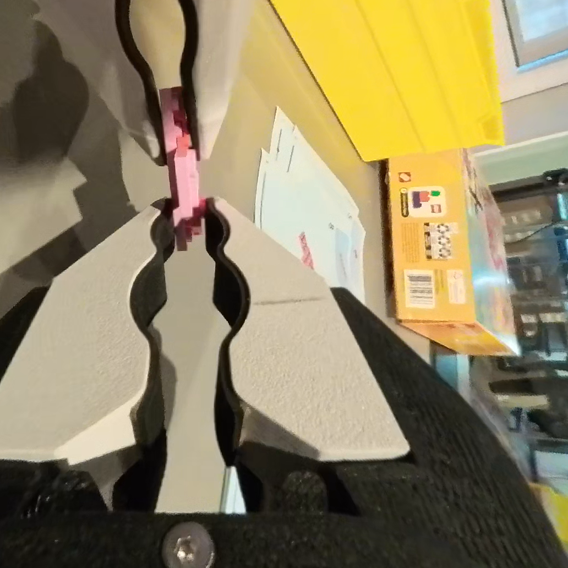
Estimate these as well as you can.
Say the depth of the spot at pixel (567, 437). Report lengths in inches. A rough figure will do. About 211 in.
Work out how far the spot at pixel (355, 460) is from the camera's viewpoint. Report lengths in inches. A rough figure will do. It's about 3 in away.
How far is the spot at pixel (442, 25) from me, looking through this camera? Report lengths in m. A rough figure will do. About 0.29 m from the camera.
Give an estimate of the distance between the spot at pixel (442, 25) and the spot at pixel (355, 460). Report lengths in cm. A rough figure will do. 30 cm
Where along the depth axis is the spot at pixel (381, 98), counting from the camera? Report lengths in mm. It's roughly 344 mm from the lens.
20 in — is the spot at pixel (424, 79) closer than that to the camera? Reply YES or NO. YES
